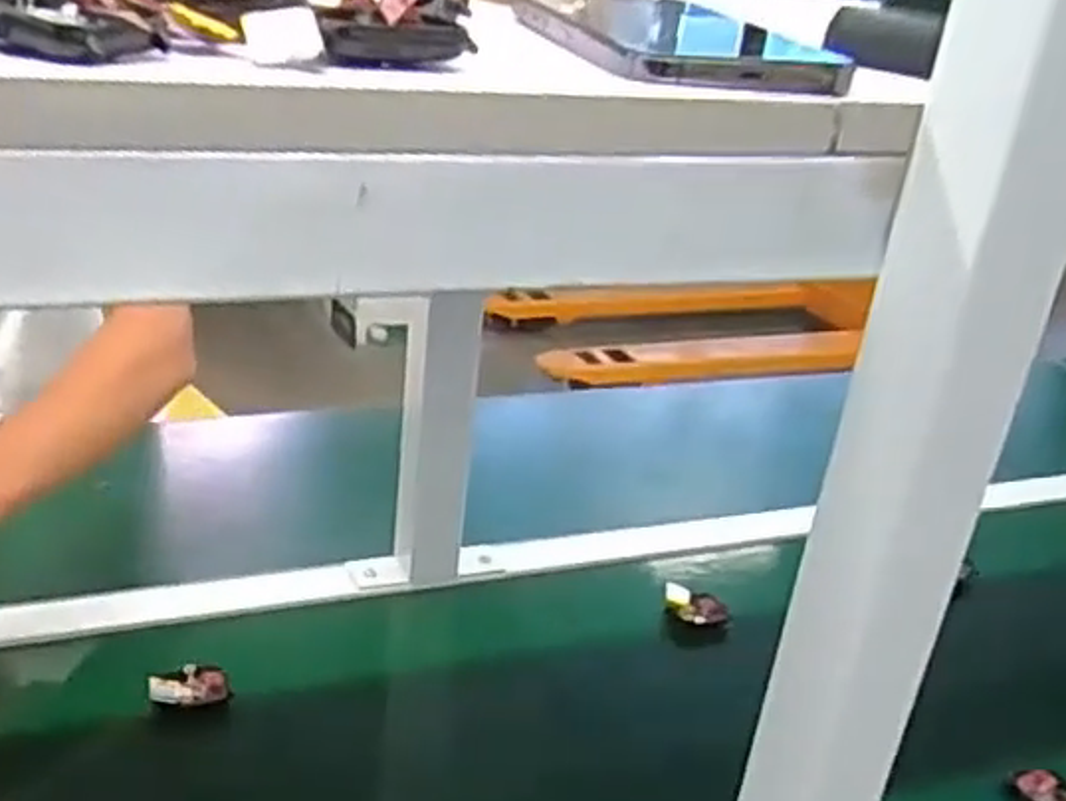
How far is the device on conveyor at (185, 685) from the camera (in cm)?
75.7
